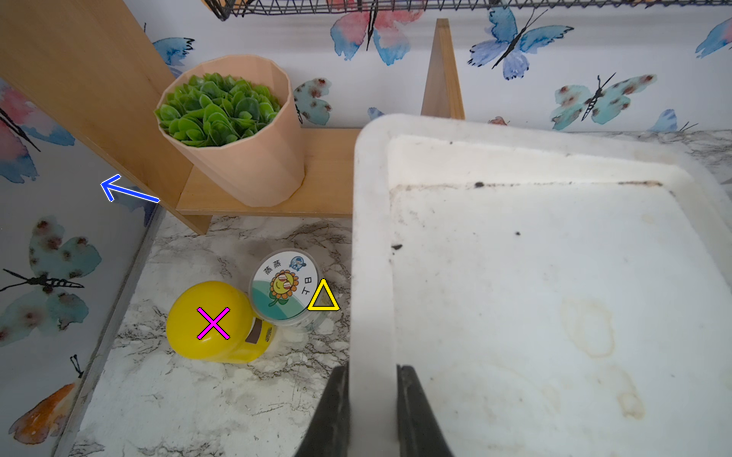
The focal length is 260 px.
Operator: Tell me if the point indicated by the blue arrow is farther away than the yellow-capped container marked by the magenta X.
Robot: Yep
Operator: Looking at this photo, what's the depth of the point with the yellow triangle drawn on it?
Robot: ~306 millimetres
